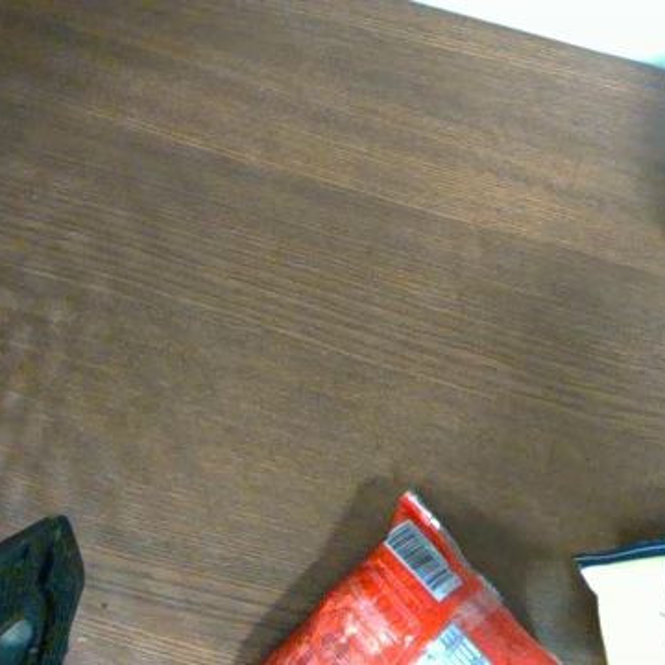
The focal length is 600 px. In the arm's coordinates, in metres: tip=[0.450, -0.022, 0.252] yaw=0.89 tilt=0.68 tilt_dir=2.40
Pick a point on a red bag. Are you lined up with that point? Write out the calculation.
Red bag: at (412, 612)
Going straight down, the gripper lands at: (355, 491)
Error right in the picture: about 0.029 m
Error up in the picture: about -0.058 m
Picture right, in the arm's axes = (cos(yaw), sin(yaw)) = (cos(0.89), sin(0.89)) = (0.629, 0.777)
Picture up, in the arm's axes = (-sin(yaw), cos(yaw)) = (-0.777, 0.629)
Move = error right * picture right + error up * picture up = 0.029 * (0.629, 0.777) + (-0.058) * (-0.777, 0.629) = (0.063, -0.014) m
New position = tip + move = (0.450, -0.022) + (0.063, -0.014) = (0.513, -0.036) m
Length of the move = sqrt(0.063^2 + (-0.014)^2) = 0.065 m
Lined up (within 0.02 m)? 0.065 >= 0.02, so no
